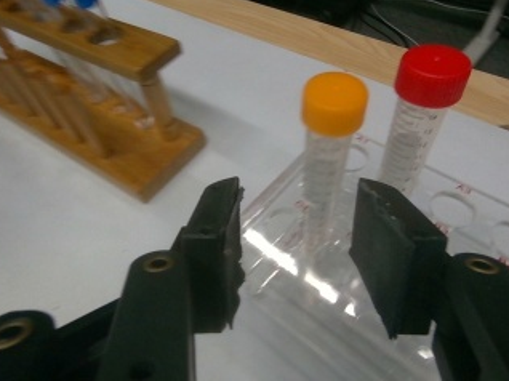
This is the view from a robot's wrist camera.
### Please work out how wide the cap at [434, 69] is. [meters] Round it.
0.02 m

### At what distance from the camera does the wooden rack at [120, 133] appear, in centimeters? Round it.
26 cm

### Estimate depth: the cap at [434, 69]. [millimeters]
103 mm

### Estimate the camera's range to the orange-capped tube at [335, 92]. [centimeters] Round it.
11 cm

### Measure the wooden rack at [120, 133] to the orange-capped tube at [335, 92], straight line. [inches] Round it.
8 in

